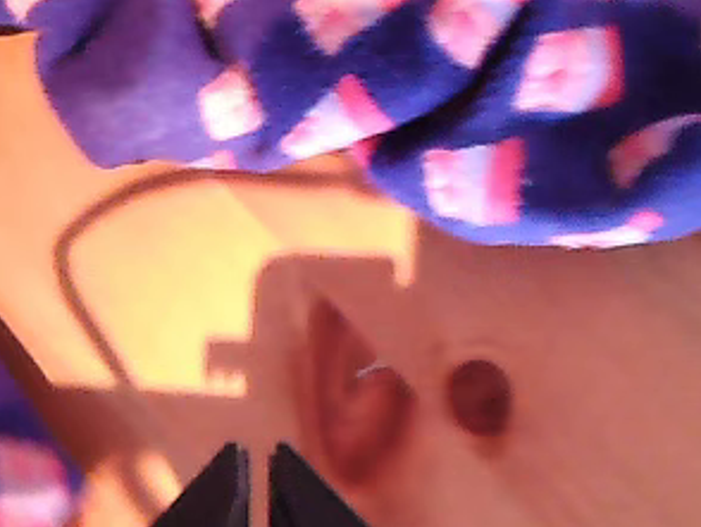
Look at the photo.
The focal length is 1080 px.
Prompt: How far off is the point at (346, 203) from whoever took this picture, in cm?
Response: Close to 23.9 cm.

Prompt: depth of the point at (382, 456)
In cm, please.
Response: 23.3 cm.

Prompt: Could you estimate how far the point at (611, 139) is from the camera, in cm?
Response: The camera is 20.0 cm from the point at (611, 139).

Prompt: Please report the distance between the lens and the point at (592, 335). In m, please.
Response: Close to 0.229 m.

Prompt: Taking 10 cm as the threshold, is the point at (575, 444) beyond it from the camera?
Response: Yes.

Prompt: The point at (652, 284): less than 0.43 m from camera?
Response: Yes.

